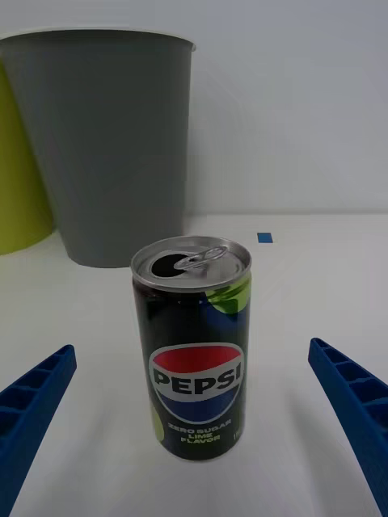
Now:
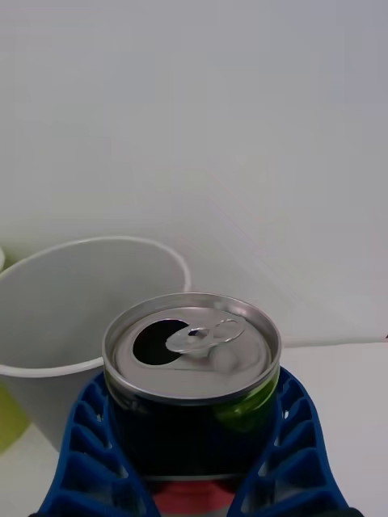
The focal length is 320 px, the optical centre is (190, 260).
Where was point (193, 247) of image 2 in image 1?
[201, 82]
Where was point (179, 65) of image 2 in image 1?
out of view
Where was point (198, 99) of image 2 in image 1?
out of view
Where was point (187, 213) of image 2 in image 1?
[196, 43]
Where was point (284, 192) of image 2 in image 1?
[286, 18]
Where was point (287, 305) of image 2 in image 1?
[291, 158]
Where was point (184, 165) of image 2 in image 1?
out of view
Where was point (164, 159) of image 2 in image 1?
out of view
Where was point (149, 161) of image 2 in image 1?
out of view
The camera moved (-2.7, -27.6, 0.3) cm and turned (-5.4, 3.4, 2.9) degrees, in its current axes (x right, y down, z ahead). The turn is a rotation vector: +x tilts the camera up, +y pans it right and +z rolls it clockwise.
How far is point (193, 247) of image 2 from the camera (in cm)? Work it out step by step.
Match in image 1: (201, 82)
Lens distortion: small
With the camera's turn undone = (201, 82) rotated by (5.4, -3.4, -2.9) degrees = (172, 40)
Shift in y = 40 - 247 = -207 px
Pixels from centre = 40 - 260 = -220 px
Depth = (focal length * move down - pixels from centre * move ahead) / shift = (320 * (-27.6) - (-220) * 0.3) / (-207) = (-8832 - (-66)) / (-207) = -8766 / (-207) = 42.3 cm
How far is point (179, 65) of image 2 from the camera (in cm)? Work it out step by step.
Match in image 1: out of view, so can't triangulate
Depth ~ 31.8 cm
